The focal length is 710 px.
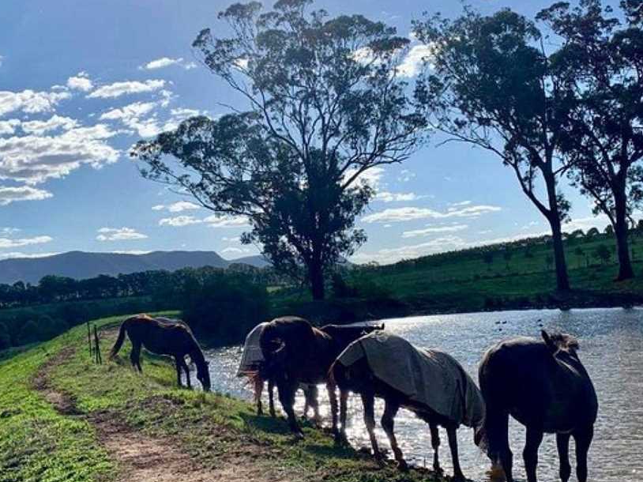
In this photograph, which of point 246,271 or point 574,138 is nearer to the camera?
point 574,138

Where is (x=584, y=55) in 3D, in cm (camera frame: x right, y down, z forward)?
(1763, -1239, 4728)

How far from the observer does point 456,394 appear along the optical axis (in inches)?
479

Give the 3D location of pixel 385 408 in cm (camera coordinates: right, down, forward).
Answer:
(110, 287, 1213)

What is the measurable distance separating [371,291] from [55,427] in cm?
3752

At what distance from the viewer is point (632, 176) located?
159ft

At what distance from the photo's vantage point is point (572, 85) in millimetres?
48280

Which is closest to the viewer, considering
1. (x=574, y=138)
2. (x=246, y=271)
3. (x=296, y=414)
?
(x=296, y=414)

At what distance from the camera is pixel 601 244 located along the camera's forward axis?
60792mm

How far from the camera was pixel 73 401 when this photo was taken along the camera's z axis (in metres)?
18.7

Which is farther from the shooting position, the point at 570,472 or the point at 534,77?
the point at 534,77

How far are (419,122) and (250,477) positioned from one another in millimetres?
45189

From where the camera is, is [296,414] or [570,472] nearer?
[570,472]

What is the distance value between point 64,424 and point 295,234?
38893mm

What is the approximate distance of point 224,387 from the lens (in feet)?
79.8

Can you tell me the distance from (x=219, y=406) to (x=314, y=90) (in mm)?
39295

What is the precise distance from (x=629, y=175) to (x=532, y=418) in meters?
43.2

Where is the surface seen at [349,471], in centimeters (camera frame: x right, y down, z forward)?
(41, 337, 1038)

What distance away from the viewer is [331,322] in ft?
151

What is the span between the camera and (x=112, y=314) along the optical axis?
60.0 meters

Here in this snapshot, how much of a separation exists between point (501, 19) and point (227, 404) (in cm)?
3912

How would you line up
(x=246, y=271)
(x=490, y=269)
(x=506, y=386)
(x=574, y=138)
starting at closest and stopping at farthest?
(x=506, y=386) < (x=574, y=138) < (x=490, y=269) < (x=246, y=271)

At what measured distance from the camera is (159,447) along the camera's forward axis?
12.5m
